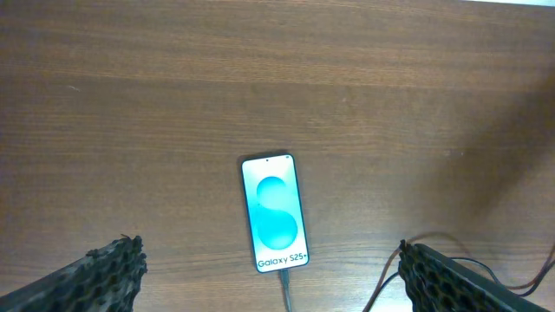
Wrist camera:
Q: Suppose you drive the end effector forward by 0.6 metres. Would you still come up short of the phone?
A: No.
